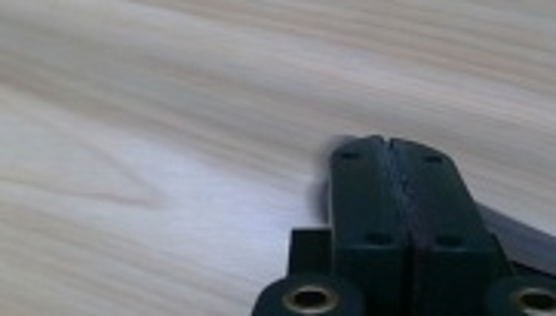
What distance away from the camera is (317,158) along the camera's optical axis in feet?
0.451

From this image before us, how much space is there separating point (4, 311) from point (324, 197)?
63mm

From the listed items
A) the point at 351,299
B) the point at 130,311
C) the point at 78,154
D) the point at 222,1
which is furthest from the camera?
the point at 222,1

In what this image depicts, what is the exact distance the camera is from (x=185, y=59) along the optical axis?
6.17 inches

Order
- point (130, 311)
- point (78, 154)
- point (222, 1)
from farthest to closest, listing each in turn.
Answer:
1. point (222, 1)
2. point (78, 154)
3. point (130, 311)

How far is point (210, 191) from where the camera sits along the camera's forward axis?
5.34 inches

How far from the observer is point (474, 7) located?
0.514 feet

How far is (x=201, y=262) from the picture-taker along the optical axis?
5.00 inches

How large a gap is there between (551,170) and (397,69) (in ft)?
0.132

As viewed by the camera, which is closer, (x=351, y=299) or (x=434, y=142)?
(x=351, y=299)

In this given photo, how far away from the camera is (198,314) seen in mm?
121

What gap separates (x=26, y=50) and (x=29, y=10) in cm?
1.4

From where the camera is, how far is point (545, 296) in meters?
0.071

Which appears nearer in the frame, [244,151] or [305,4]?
[244,151]

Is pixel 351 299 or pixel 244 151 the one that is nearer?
pixel 351 299

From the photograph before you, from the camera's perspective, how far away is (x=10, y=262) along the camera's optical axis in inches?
5.18

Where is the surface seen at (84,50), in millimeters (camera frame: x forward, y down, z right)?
(162, -25, -45)

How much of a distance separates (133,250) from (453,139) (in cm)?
6.8

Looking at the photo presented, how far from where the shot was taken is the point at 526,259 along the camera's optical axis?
0.102 meters

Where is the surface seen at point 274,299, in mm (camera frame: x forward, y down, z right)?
(72, 15, 0)

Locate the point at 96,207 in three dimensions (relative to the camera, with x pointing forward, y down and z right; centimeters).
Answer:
(13.7, 1.0, -3.6)

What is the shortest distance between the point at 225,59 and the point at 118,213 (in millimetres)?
44

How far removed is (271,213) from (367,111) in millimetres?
31
